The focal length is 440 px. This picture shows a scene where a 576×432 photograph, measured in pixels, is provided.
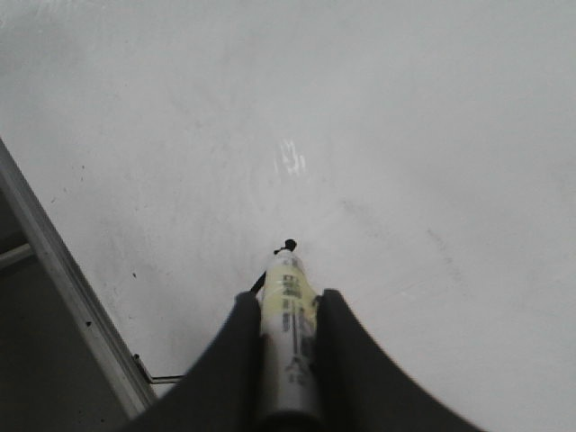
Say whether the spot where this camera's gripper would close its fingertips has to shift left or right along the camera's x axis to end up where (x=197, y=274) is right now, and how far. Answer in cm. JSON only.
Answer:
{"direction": "left", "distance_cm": 4.9}

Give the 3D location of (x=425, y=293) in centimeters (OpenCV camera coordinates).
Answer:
(5.3, 3.5, 17.5)

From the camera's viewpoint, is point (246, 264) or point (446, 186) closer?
point (446, 186)

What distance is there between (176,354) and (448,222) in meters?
0.148

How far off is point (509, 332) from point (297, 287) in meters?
0.088

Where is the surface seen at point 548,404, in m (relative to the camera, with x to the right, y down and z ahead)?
(0.088, 0.068, 0.152)

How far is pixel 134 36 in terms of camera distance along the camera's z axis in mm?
274

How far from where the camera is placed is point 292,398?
82 millimetres

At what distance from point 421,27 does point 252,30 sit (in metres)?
0.089

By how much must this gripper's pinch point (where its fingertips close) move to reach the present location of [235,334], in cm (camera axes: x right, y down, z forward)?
(-1.2, -0.6, -2.8)

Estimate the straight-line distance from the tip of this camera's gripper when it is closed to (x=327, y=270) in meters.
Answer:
0.079

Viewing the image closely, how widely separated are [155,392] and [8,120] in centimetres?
22.6

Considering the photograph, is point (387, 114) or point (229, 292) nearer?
point (387, 114)

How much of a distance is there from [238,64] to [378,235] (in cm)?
11.9

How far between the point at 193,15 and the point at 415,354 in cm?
21.3

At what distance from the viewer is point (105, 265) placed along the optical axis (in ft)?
0.837

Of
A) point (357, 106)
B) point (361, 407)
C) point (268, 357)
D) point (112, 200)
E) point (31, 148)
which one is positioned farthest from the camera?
point (31, 148)

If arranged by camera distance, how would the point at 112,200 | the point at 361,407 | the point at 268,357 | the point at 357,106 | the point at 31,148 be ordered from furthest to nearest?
the point at 31,148, the point at 112,200, the point at 357,106, the point at 268,357, the point at 361,407

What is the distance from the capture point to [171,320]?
0.753 ft

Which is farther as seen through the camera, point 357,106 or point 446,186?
point 357,106

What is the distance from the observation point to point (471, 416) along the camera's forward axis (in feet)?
0.533

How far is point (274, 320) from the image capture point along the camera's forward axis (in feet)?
0.342

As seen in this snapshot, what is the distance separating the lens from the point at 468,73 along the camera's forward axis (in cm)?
17.9

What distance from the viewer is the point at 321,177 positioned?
0.664 ft

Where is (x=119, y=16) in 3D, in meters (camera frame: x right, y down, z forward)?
(-0.110, -0.121, 0.283)

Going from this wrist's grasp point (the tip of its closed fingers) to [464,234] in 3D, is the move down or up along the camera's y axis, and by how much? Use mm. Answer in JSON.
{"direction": "up", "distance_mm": 21}

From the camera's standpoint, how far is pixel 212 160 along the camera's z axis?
232 mm
